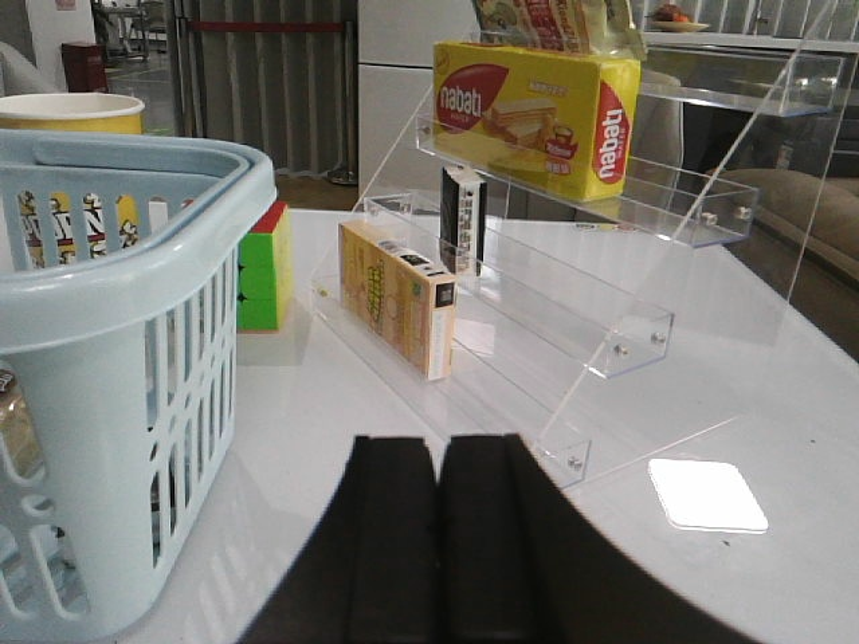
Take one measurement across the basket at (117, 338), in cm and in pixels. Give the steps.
Physical size ≈ 25.6 cm
Opposite edges: (137, 136), (137, 617)
Size in pixels = 617 - 136 = 481 px
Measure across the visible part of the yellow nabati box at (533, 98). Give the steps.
Physical size ≈ 9.3 cm
Opposite edges: (525, 182), (539, 50)
Size in pixels = √((539 - 525)² + (182 - 50)²) = 133 px
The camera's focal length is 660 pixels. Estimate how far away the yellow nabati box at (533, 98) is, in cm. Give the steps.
Distance from the camera = focal length · physical size / size in pixels = 660 · 9.3 / 133 = 46.2 cm
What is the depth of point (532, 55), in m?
0.468
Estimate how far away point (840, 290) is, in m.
1.126
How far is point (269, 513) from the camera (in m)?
0.377
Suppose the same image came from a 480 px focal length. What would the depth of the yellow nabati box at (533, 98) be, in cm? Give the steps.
Distance from the camera = focal length · physical size / size in pixels = 480 · 9.3 / 133 = 33.6 cm
